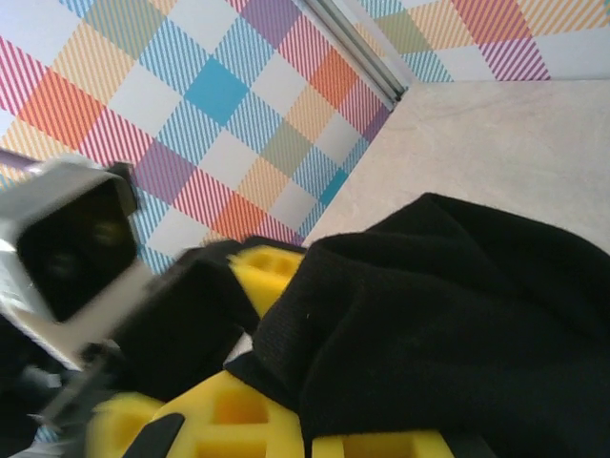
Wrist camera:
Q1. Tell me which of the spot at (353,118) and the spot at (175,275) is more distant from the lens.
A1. Of the spot at (353,118) and the spot at (175,275), the more distant from the viewpoint is the spot at (353,118).

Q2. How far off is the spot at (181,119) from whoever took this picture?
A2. The distance from the camera to the spot at (181,119) is 0.652 m.

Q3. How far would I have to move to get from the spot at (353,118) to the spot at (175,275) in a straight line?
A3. A string stretched from the spot at (353,118) to the spot at (175,275) would measure 0.717 m.

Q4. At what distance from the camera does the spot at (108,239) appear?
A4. The scene depth at the spot at (108,239) is 0.139 m.

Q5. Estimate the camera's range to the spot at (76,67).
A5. In camera coordinates, the spot at (76,67) has a depth of 0.561 m.

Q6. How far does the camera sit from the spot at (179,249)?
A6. The spot at (179,249) sits 0.720 m from the camera.

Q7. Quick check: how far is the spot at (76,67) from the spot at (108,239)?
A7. The estimated distance from the spot at (108,239) to the spot at (76,67) is 0.559 m.

